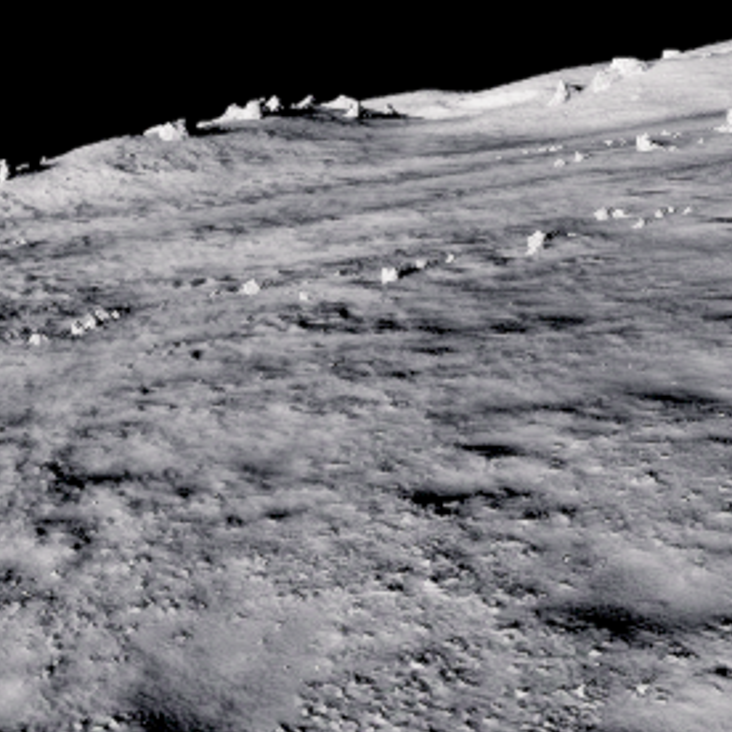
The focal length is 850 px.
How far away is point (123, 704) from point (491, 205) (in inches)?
1063

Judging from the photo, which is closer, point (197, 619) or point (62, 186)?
point (197, 619)

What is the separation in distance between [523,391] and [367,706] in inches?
212

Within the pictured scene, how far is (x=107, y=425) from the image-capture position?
36.1ft

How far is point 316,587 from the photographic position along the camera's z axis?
19.2 feet

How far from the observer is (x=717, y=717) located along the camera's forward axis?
4068 mm

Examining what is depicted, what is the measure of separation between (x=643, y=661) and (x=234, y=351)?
34.7 ft

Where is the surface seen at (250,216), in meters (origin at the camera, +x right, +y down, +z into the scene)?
(-6.01, -7.70, 42.91)

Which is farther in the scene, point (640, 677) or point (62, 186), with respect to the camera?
point (62, 186)

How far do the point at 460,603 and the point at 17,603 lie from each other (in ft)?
11.1

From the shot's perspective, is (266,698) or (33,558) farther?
(33,558)

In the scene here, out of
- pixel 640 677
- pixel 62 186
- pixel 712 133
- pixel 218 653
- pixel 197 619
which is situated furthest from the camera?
pixel 62 186

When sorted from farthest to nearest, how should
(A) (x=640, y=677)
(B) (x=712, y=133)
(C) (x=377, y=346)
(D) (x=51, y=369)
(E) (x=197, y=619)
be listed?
(B) (x=712, y=133) → (D) (x=51, y=369) → (C) (x=377, y=346) → (E) (x=197, y=619) → (A) (x=640, y=677)

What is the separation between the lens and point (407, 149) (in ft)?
259

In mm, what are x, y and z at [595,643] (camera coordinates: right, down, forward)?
(1239, 1510, 4763)

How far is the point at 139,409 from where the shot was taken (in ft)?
37.8

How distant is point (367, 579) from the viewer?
5.85 m

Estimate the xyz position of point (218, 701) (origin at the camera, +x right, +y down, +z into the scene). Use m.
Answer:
(-0.84, 1.87, 4.77)

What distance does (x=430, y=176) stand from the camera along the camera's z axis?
4871cm

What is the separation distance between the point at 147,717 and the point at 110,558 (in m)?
2.37

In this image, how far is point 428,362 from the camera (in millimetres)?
11311

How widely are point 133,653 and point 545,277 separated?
469 inches

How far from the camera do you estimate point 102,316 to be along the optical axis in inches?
846
